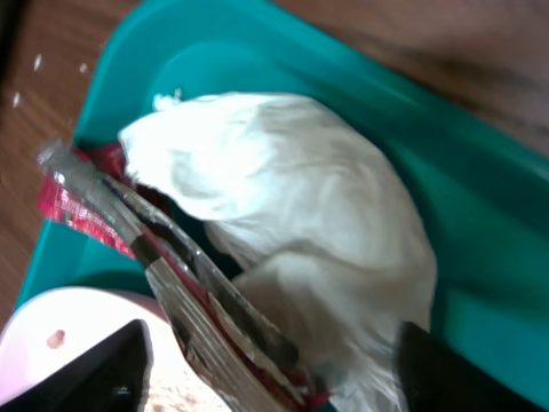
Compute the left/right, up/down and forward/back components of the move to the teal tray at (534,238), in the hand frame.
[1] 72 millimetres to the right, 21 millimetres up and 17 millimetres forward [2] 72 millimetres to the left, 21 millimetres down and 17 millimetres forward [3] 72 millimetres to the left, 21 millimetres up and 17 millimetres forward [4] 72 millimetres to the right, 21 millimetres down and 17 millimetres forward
1

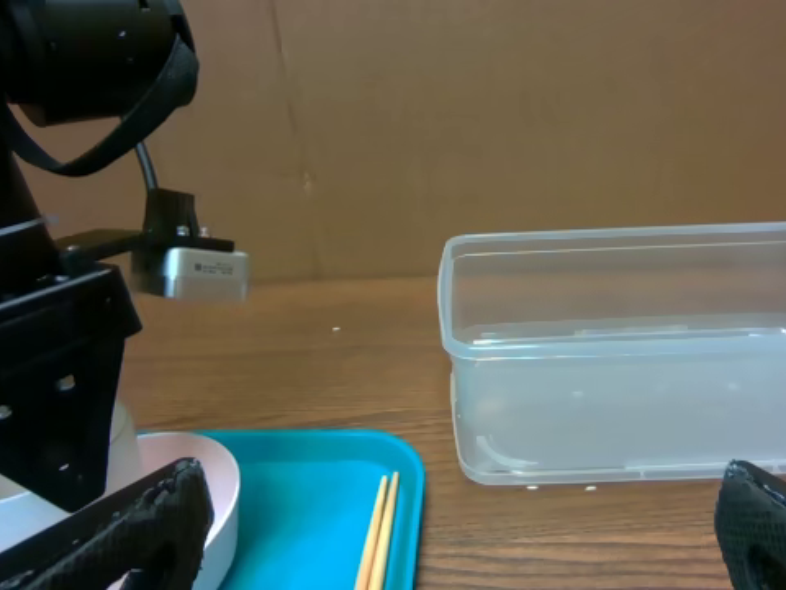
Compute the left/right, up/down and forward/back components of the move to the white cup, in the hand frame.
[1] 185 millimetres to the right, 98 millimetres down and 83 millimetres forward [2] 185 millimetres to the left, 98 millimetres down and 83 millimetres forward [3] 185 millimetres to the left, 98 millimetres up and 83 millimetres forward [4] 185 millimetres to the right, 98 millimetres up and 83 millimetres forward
2

